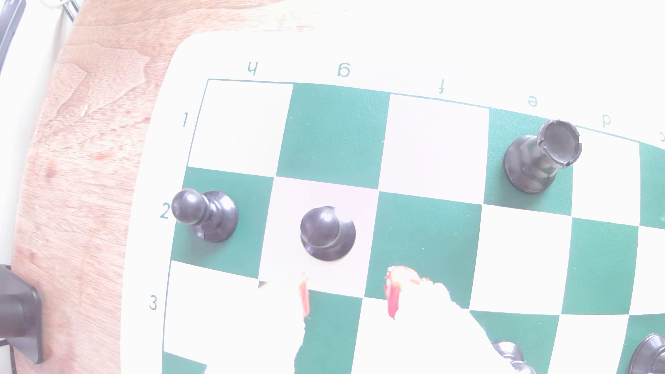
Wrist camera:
Question: Between the spot at (622, 91) and the spot at (496, 260), what's the distance (mm)?
Answer: The Euclidean distance from the spot at (622, 91) to the spot at (496, 260) measures 101 mm.

Question: How far off is the spot at (144, 165) from whoever took this picture (mm)?
Answer: From the lens, the spot at (144, 165) is about 159 mm away.

Question: How far is the spot at (501, 70) from me, looking through this camera (mm)?
Answer: The spot at (501, 70) appears at a camera distance of 154 mm.

Question: Estimate, in the real 3D scene, the distance from the spot at (581, 21) to the spot at (65, 124). Give it in mm.
Answer: The direct distance between the spot at (581, 21) and the spot at (65, 124) works out to 260 mm.

